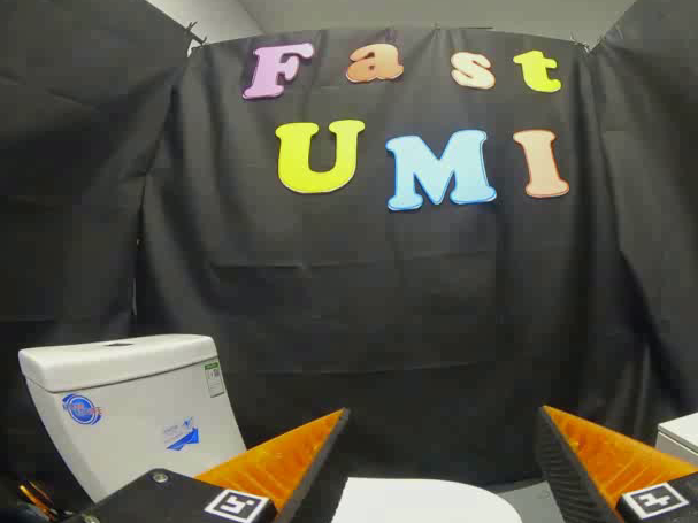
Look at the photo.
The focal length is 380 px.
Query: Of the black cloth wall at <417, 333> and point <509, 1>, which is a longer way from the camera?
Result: Point <509, 1>.
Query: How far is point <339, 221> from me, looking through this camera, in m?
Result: Approximately 1.239 metres.
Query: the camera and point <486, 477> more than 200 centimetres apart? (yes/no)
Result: No.
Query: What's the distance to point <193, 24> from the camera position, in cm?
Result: Approximately 149.6 centimetres.
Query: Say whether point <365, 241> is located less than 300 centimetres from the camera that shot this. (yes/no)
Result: Yes.
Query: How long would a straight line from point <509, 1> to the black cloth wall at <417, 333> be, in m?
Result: Approximately 2.730 metres.
